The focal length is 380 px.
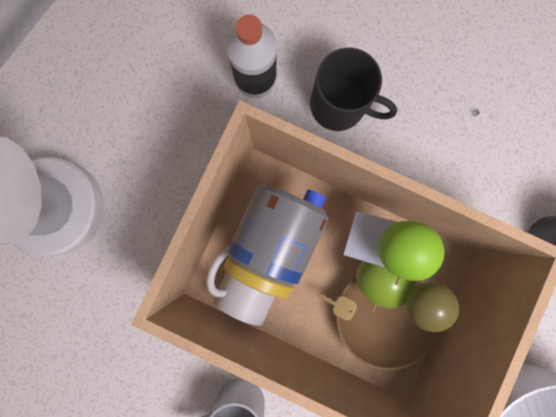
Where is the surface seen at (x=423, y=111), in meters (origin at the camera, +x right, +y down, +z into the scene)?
(0.221, -0.147, 0.577)

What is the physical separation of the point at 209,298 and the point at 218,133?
0.247 m

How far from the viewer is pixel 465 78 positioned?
580 millimetres

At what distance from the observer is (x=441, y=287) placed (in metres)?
0.424

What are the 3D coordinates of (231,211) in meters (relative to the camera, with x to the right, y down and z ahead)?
(-0.070, 0.004, 0.562)

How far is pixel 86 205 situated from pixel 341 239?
0.369 metres

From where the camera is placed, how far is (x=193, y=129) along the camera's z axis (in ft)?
1.879

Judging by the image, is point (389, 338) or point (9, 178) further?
point (389, 338)

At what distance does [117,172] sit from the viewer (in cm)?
56.8

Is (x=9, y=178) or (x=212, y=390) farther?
(x=212, y=390)

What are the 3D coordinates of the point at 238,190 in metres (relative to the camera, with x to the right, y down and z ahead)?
(-0.059, -0.027, 0.564)

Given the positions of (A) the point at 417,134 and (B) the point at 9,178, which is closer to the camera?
(B) the point at 9,178

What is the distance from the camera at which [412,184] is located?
398mm

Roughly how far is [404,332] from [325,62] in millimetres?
393

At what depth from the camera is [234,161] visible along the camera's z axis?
0.467 meters

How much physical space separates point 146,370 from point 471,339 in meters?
0.446

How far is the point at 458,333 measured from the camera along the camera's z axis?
49.7cm

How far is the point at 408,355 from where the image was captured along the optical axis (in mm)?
525

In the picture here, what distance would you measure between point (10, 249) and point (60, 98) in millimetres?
239

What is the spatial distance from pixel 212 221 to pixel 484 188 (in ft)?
1.330

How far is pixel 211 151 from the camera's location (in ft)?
1.872
